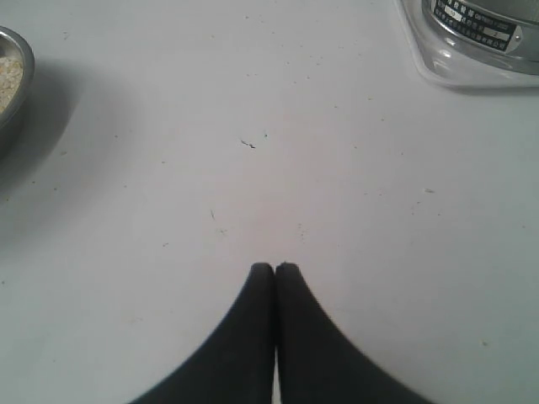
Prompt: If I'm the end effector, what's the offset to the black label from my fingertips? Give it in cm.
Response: 18.3 cm right, 6.7 cm up, 26.5 cm forward.

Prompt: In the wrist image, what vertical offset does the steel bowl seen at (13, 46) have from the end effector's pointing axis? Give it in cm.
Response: 5.6 cm up.

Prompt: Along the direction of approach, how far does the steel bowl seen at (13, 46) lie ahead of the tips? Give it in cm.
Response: Approx. 27.5 cm.

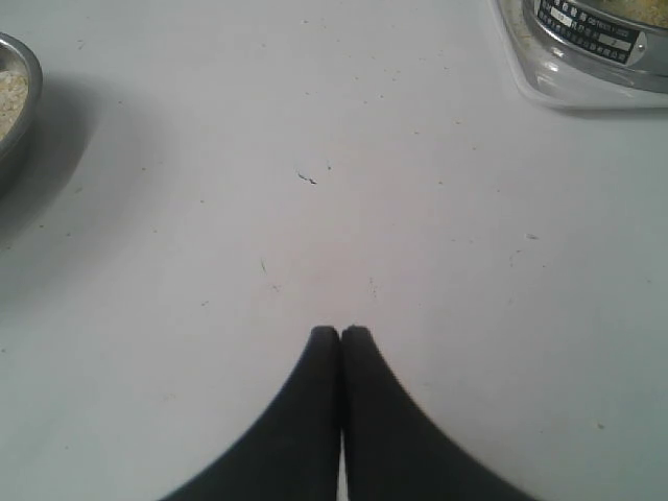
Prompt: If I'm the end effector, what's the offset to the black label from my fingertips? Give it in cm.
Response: 17.7 cm right, 7.0 cm up, 27.2 cm forward.

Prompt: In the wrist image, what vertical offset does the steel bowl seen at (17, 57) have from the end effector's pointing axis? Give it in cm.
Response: 5.6 cm up.

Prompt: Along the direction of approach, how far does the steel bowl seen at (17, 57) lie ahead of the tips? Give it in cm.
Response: Approx. 27.4 cm.

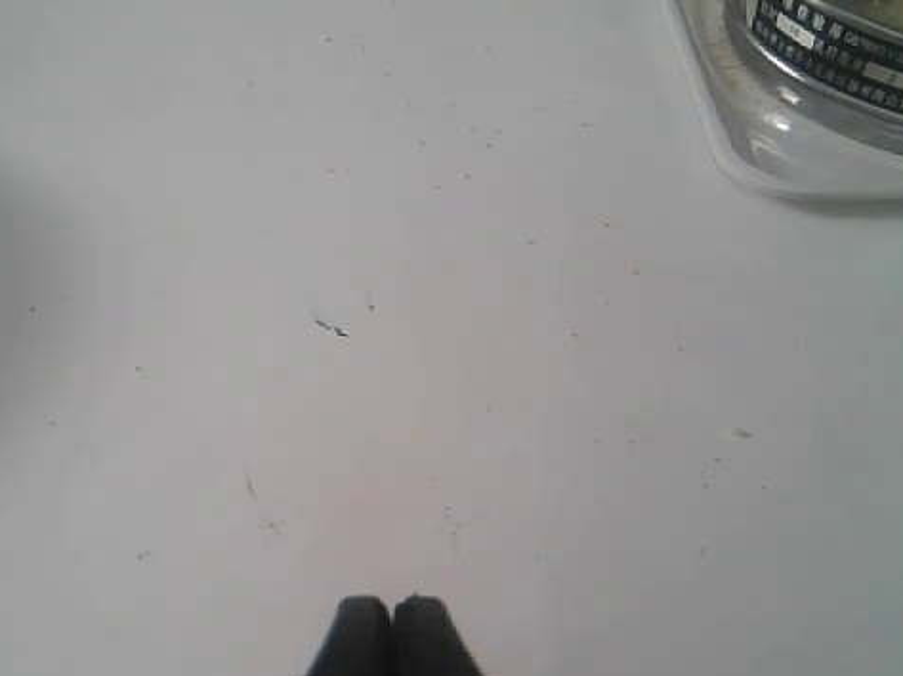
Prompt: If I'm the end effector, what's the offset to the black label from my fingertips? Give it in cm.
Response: 18.0 cm right, 6.8 cm up, 26.8 cm forward.

